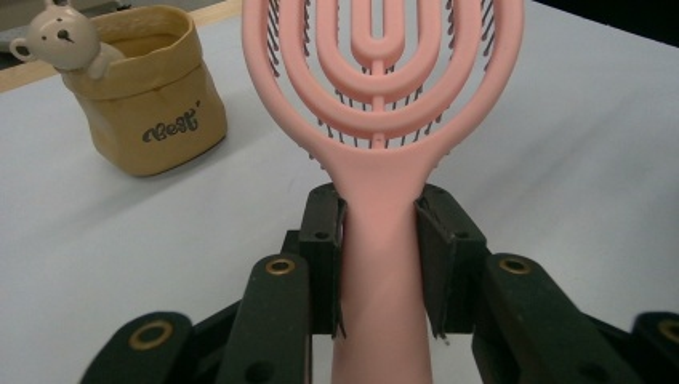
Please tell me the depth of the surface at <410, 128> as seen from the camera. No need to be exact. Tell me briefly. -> The depth is 0.08m.
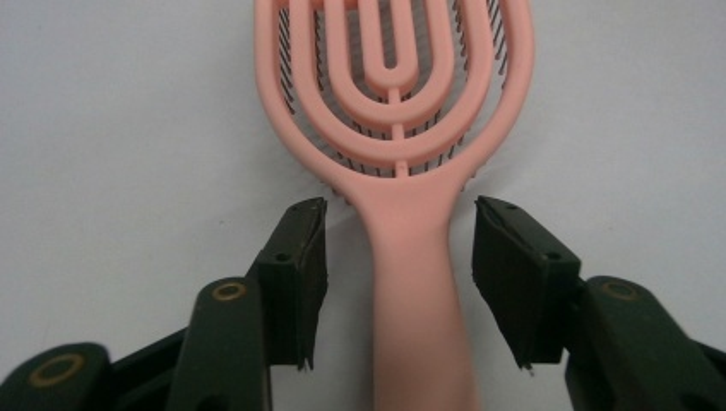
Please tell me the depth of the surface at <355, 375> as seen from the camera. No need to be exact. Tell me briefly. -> The depth is 0.11m.
